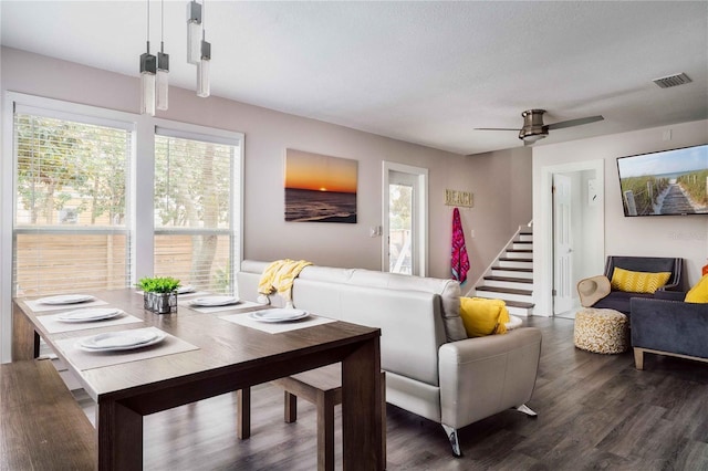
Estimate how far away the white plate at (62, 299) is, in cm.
215.2
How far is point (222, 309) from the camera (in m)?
2.029
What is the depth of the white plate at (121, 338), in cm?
131.2
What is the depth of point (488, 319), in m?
2.330
